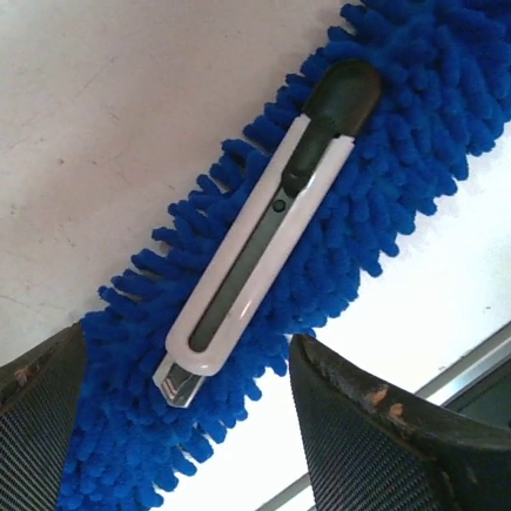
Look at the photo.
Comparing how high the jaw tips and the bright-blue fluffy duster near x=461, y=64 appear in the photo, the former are lower.
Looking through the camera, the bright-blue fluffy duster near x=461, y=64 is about 19.7 centimetres away.
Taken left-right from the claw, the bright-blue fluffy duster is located 11.5 centimetres right.
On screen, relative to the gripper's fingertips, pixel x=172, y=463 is lower.
